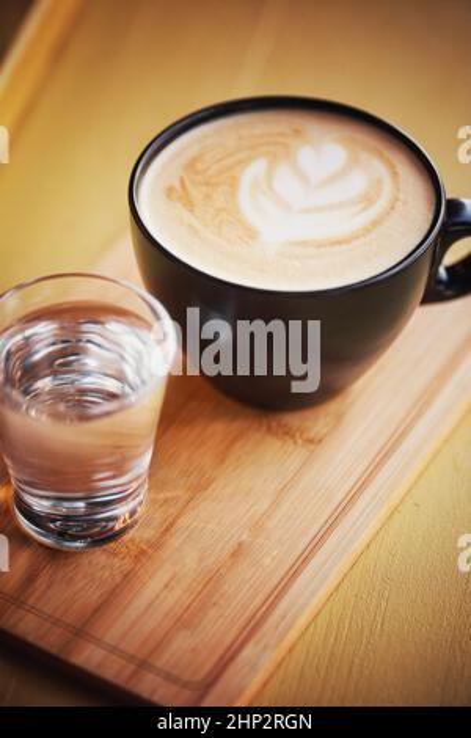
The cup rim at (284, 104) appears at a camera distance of 573 mm.
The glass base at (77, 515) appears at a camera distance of 506 mm.
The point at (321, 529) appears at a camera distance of 515 mm.
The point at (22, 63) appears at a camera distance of 666 mm.
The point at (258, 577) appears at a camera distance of 501 mm.
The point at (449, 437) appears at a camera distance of 555 mm.
